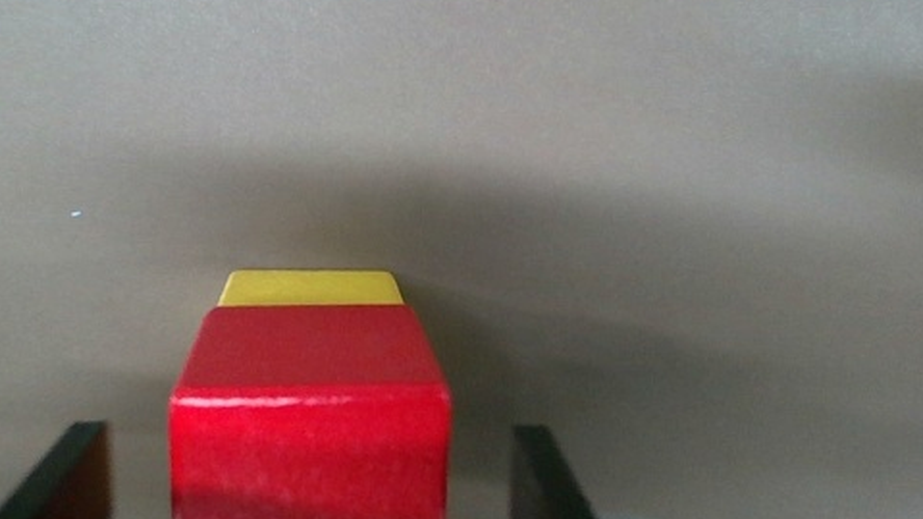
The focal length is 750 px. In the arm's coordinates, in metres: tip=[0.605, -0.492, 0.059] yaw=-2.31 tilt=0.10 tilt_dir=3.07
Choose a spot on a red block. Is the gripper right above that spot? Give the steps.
Red block: at (311, 473)
Spot straight below the gripper: (311, 447)
Error right in the image ≈ 0.000 m
Error up in the image ≈ 0.009 m (as if seen from straight overhead; perspective puts the point's pixel below the landing spot)
Image right, in the arm's axes = (cos(yaw), sin(yaw)) = (cos(-2.31), sin(-2.31)) = (-0.674, -0.739)
Image up, in the arm's axes = (-sin(yaw), cos(yaw)) = (0.739, -0.674)
Move = error right × image right + error up × image up = 0.000 × (-0.674, -0.739) + 0.009 × (0.739, -0.674) = (0.007, -0.006) m
Goal = tip + move = (0.605, -0.492) + (0.007, -0.006) = (0.612, -0.498) m
Distance to move = √(0.007² + (-0.006)²) = 0.009 m
Lined up (within 0.02 m)? 0.009 < 0.02, so yes
